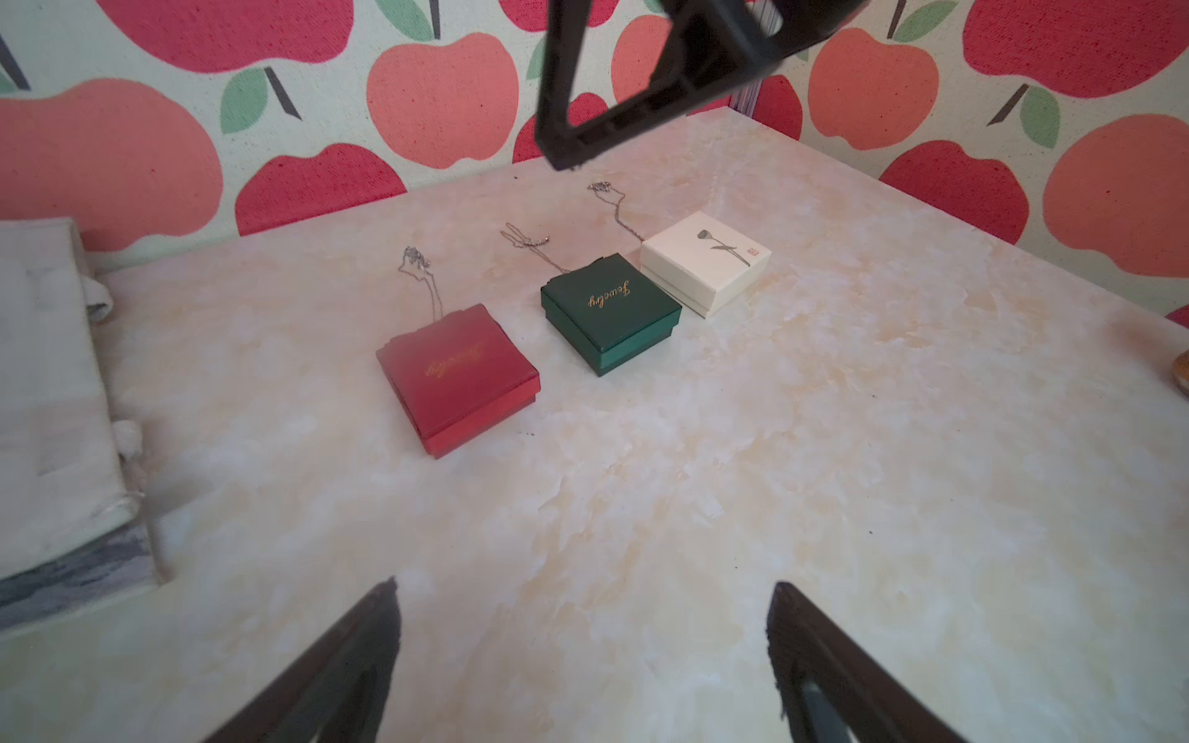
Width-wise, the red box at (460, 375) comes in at 83 mm.
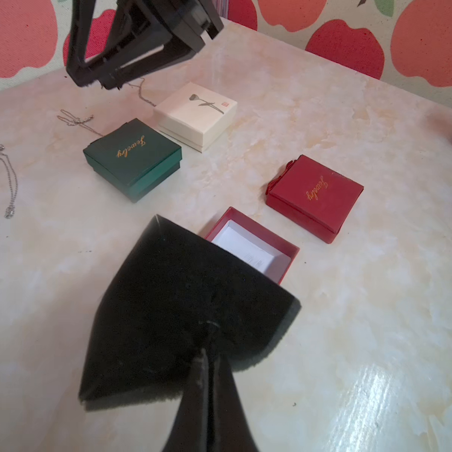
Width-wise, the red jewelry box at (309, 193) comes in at 87 mm.
